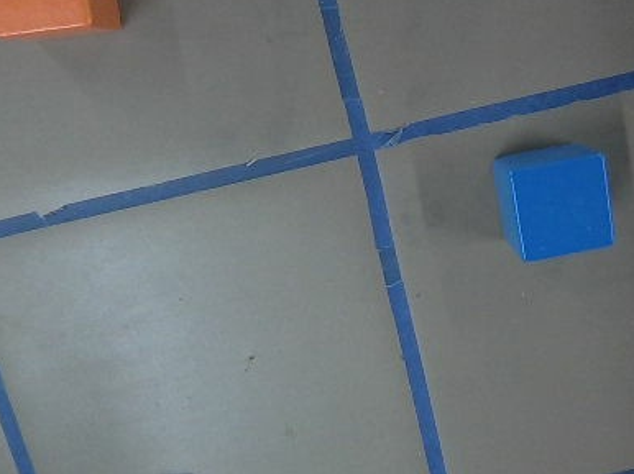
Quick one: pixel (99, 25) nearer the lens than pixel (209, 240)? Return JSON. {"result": true}
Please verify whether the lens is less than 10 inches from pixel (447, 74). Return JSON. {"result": false}
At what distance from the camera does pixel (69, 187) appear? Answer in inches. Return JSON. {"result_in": 17.5}
